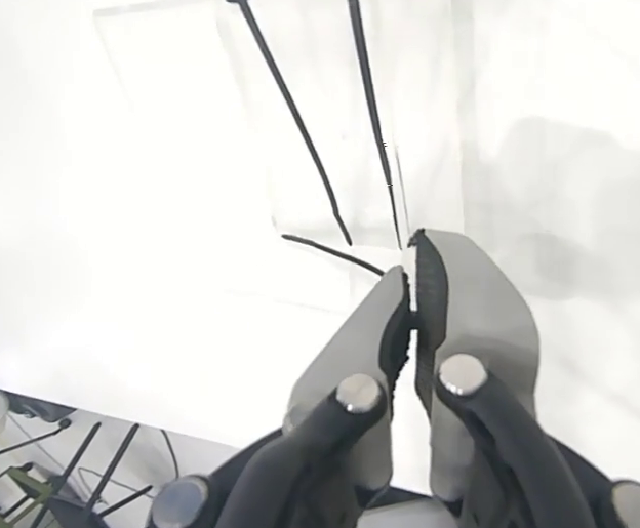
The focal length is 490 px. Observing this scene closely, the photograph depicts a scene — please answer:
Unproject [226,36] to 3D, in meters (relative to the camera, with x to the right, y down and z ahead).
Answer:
(-0.031, -0.084, 0.182)

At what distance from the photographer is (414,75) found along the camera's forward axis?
0.473 feet

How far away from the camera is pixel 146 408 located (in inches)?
16.11

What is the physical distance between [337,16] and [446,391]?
12.7 cm

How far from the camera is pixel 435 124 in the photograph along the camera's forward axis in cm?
14.8

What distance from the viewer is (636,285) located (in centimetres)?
13.0

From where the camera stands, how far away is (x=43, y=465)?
3942mm

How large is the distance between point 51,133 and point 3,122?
42 mm

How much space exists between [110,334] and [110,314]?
2.6 centimetres

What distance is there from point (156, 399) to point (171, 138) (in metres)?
0.232

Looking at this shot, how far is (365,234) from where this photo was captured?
0.187 meters

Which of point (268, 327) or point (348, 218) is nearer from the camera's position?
point (348, 218)

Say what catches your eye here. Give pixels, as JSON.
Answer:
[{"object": "thin black crosswise tie", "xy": [333, 252]}, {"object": "clear tray", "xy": [168, 54]}]

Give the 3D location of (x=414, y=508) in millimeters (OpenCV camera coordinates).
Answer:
(170, 414, 757)

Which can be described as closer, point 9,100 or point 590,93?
point 590,93

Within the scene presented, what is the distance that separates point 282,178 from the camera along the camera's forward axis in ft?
0.656

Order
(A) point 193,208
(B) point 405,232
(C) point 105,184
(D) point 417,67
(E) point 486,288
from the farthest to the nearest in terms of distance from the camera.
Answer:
(C) point 105,184
(A) point 193,208
(B) point 405,232
(D) point 417,67
(E) point 486,288

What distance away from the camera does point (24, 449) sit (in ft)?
12.762
